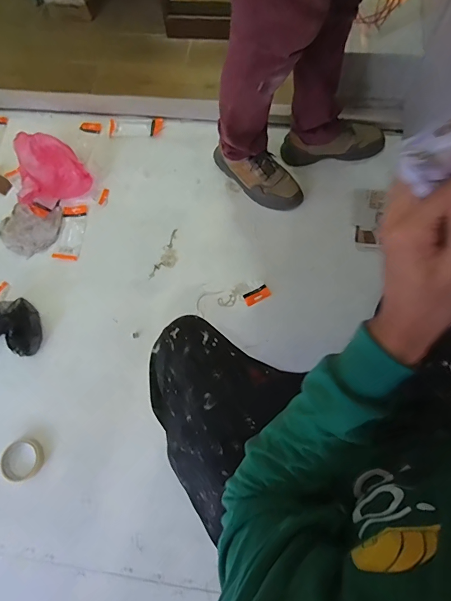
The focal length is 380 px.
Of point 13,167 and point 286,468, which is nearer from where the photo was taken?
point 286,468

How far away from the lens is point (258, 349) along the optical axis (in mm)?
949

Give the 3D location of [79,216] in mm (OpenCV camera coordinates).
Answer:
(-417, -238, 1091)

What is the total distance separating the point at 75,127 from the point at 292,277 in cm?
83.5

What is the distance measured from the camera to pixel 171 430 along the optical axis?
23.87 inches

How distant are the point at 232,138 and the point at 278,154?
281mm

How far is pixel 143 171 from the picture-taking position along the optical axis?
1128mm

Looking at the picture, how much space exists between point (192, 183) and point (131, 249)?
267 millimetres

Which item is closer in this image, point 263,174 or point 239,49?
point 239,49

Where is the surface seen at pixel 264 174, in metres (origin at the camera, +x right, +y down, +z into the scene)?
(0.106, -0.340, 1.031)

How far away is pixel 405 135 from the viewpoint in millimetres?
1115

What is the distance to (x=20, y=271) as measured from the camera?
3.449ft

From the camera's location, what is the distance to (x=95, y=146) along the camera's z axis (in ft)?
3.829

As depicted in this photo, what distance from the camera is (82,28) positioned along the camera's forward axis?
6.205 ft

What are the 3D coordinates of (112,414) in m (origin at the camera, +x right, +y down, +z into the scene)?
(-0.265, 0.269, 0.898)

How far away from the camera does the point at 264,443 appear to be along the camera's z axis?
1.236 ft

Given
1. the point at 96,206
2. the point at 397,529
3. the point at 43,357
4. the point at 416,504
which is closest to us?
the point at 397,529

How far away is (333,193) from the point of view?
108.2cm

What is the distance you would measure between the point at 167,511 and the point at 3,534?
0.363 metres

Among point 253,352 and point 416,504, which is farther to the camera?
point 253,352

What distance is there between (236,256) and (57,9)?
173.3 cm

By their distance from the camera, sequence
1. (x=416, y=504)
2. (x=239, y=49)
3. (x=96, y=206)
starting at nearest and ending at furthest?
(x=416, y=504) → (x=239, y=49) → (x=96, y=206)

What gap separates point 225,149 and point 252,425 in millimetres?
695
